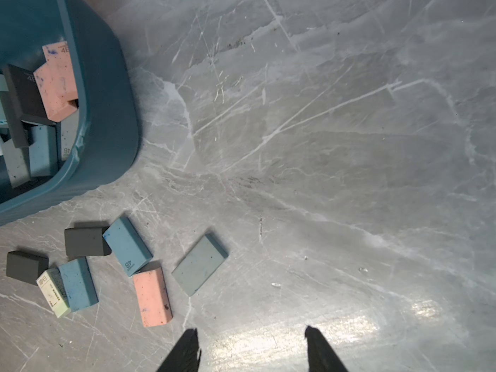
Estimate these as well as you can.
Fill the blank with right or left so the sentence is incorrect for the camera view: 'The gripper is not to the ___ of the pink rectangular rubber eraser at 150,286.'
Options: right | left
right
From which side should air be blown at the pink rectangular rubber eraser at 150,286 to move it away from the photo's middle, right or left?
Options: left | right
right
